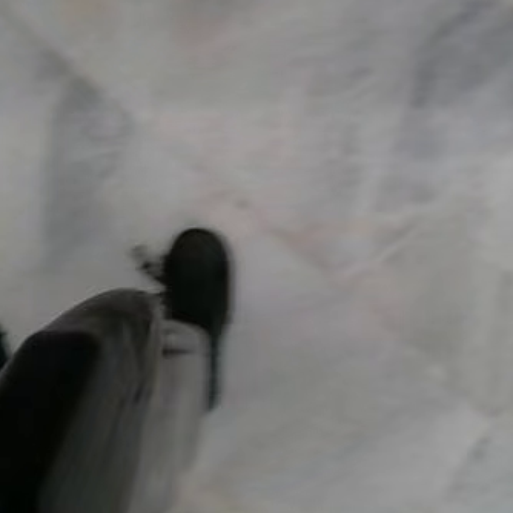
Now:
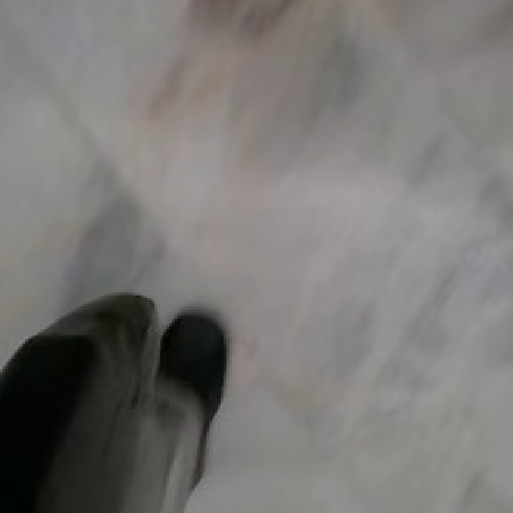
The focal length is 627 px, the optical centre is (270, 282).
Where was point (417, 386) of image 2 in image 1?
[420, 198]
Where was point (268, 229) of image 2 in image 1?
[229, 76]
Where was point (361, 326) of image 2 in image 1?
[348, 150]
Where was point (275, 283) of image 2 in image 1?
[251, 128]
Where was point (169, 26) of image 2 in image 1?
out of view
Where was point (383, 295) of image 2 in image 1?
[362, 113]
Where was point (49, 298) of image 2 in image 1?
[32, 203]
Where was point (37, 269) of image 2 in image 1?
[12, 177]
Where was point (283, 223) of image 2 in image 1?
[243, 65]
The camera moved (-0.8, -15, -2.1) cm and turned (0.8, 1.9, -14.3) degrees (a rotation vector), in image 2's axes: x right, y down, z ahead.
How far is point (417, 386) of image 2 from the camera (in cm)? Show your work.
In image 1: (420, 198)
Lens distortion: small
With the camera's turn undone = (420, 198) rotated by (-0.8, -1.9, 14.3) degrees = (413, 244)
Disparity in y = 244 - 386 = -142 px
Pixels from centre = 244 - 282 = -38 px
Depth = (focal length * move down - pixels from centre * move ahead) / disparity = (627 * (-15) - (-38) * (-2.1)) / (-142) = (-9405 - 79.8) / (-142) = -9484.8 / (-142) = 66.8 cm
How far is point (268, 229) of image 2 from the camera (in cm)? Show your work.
In image 1: (229, 76)
Lens distortion: small
With the camera's turn undone = (229, 76) rotated by (-0.8, -1.9, 14.3) degrees = (259, 79)
Disparity in y = 79 - 229 = -150 px
Pixels from centre = 79 - 282 = -203 px
Depth = (focal length * move down - pixels from centre * move ahead) / disparity = (627 * (-15) - (-203) * (-2.1)) / (-150) = (-9405 - 426.3) / (-150) = -9831.3 / (-150) = 65.5 cm
